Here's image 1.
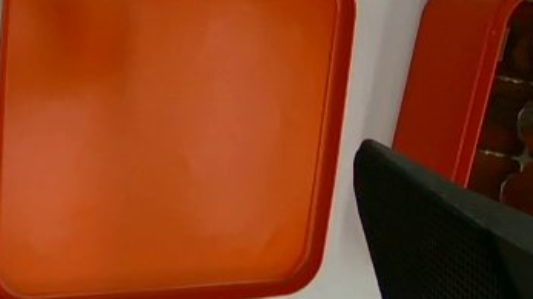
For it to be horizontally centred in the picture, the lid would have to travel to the right.
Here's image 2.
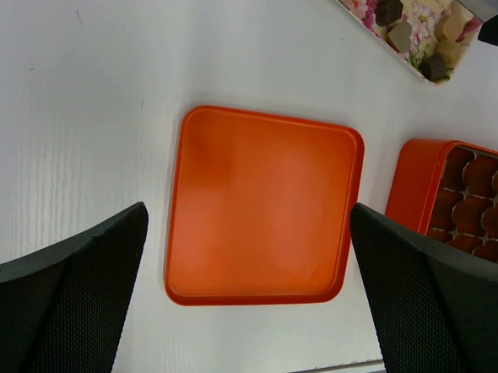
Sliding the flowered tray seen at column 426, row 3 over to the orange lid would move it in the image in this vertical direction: down.
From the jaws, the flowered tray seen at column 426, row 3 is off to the right as seen in the photo.
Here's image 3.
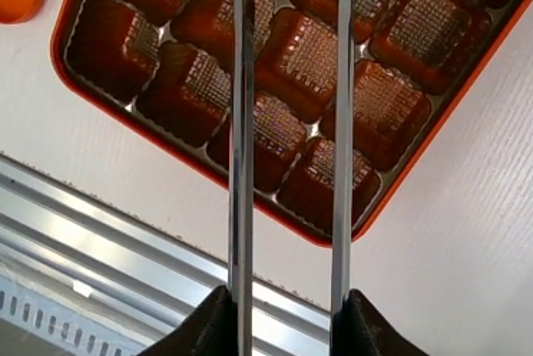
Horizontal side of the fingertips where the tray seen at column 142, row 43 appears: left
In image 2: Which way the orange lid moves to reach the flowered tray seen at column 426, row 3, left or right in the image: right.
